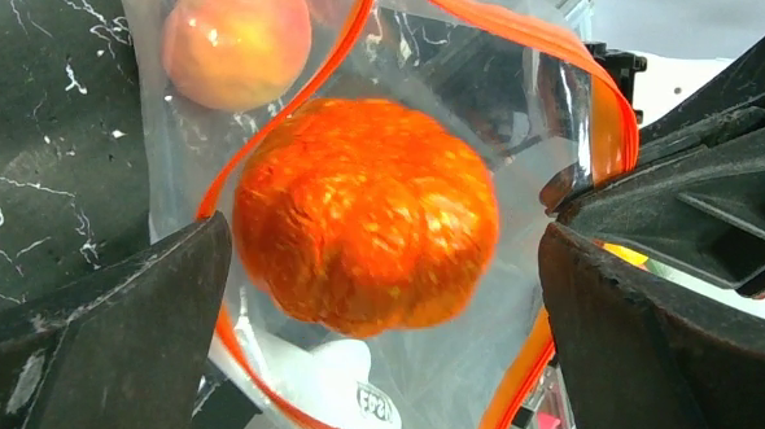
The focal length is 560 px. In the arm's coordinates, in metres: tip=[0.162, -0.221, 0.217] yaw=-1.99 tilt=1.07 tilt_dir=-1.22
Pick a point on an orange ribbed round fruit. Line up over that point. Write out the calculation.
Orange ribbed round fruit: at (364, 202)
Going straight down, the gripper lands at: (380, 226)
Gap right in the image: about -0.007 m
Gap up in the image: about 0.008 m
Image right, in the arm's axes = (cos(yaw), sin(yaw)) = (cos(-1.99), sin(-1.99)) = (-0.407, -0.913)
Image up, in the arm's axes = (-sin(yaw), cos(yaw)) = (0.913, -0.407)
Move = gap right * image right + gap up * image up = -0.007 * (-0.407, -0.913) + 0.008 * (0.913, -0.407) = (0.010, 0.003) m
Target = tip + move = (0.162, -0.221) + (0.010, 0.003) = (0.172, -0.218) m
Distance to move = sqrt(0.010^2 + 0.003^2) = 0.010 m
Already lined up (within 0.02 m)? 0.010 < 0.02, so yes
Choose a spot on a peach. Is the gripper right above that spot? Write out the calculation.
Peach: at (221, 20)
Going straight down, the gripper lands at: (380, 226)
Gap right in the image: about 0.061 m (as if seen from straight overhead; perspective puts the point's pixel left of the landing spot)
Gap up in the image: about 0.055 m
Image right, in the arm's axes = (cos(yaw), sin(yaw)) = (cos(-1.99), sin(-1.99)) = (-0.407, -0.913)
Image up, in the arm's axes = (-sin(yaw), cos(yaw)) = (0.913, -0.407)
Move = gap right * image right + gap up * image up = 0.061 * (-0.407, -0.913) + 0.055 * (0.913, -0.407) = (0.025, -0.078) m
Target = tip + move = (0.162, -0.221) + (0.025, -0.078) = (0.187, -0.299) m
Distance to move = sqrt(0.025^2 + (-0.078)^2) = 0.082 m
Lined up (within 0.02 m)? 0.082 >= 0.02, so no
